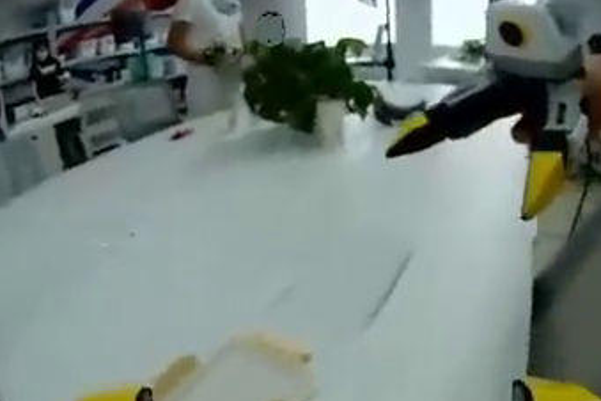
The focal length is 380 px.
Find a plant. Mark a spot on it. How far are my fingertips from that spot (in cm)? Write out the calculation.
Where the fingertips would meet: pixel (326, 360), depth ≈ 12.4 cm
Plant: pixel (286, 78), depth ≈ 86.1 cm
Ahead = object depth − fingertip depth = 86.1 − 12.4 = 73.7 cm
Right of the fingertips ≈ -11.2 cm
Down from the fingertips ≈ -37.6 cm
Total distance = √(ahead² + right² + down²) = √(73.7² + (-11.2)² + (-37.6)²) = 83.5 cm
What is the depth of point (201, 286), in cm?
44.3
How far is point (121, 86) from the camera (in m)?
2.403
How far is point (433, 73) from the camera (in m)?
4.357
